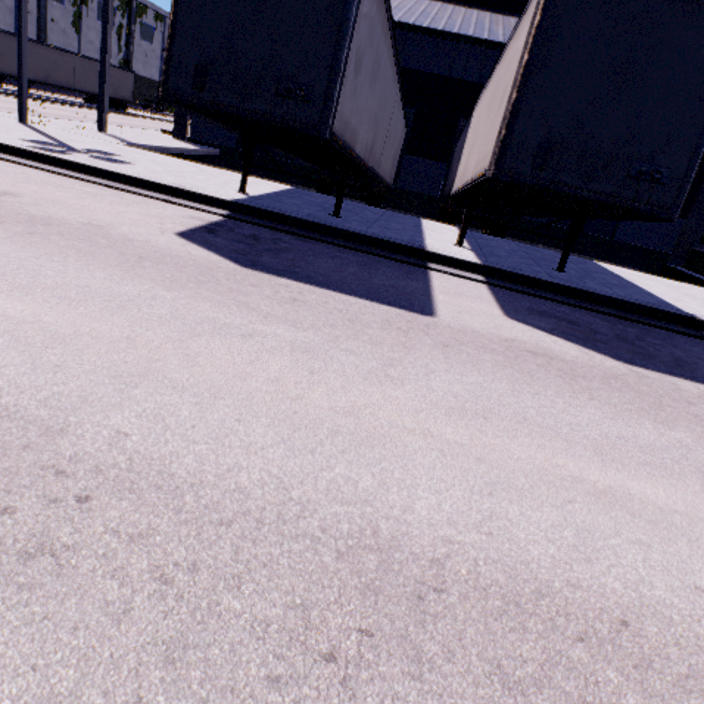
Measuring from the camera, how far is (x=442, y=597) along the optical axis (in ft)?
7.26

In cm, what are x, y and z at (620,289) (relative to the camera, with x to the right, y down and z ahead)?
(551, -132, 967)

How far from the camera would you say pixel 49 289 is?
4.15 meters

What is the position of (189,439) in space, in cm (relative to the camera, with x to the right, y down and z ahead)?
(-94, 49, 276)

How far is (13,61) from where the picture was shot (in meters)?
30.7

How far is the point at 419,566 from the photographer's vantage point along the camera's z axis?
92.0 inches

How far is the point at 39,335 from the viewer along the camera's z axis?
3415mm

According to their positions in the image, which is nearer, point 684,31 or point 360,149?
point 684,31

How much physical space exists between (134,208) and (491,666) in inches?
319

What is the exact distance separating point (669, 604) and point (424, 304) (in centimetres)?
441

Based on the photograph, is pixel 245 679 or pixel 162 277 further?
pixel 162 277

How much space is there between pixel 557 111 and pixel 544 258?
573cm

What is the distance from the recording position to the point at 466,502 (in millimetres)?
2836

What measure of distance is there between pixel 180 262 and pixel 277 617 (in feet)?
15.3

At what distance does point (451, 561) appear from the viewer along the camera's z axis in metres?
2.41

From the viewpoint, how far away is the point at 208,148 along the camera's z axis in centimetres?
2137

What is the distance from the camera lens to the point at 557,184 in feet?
21.2

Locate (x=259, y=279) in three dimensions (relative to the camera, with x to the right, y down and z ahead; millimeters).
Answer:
(-1153, -928, 5790)

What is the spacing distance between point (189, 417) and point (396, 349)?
232 centimetres

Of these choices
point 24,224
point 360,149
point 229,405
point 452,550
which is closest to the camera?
point 452,550

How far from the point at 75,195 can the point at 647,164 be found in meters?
8.82

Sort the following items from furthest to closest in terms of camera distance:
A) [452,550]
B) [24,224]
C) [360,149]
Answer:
1. [360,149]
2. [24,224]
3. [452,550]
